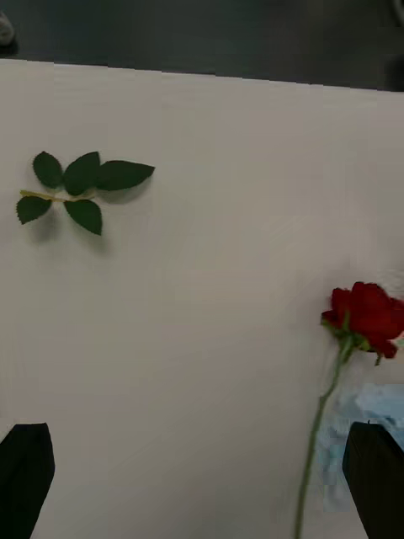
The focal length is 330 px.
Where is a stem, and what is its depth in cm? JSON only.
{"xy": [347, 347], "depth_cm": 38.3}
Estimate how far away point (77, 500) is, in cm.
28.0
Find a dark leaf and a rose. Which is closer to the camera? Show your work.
Dark leaf: pixel (90, 216), depth ≈ 31.9 cm
Rose: pixel (369, 313), depth ≈ 36.0 cm
Depths: 31.9 < 36.0
Closer: dark leaf
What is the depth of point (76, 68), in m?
0.385
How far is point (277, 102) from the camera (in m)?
0.483
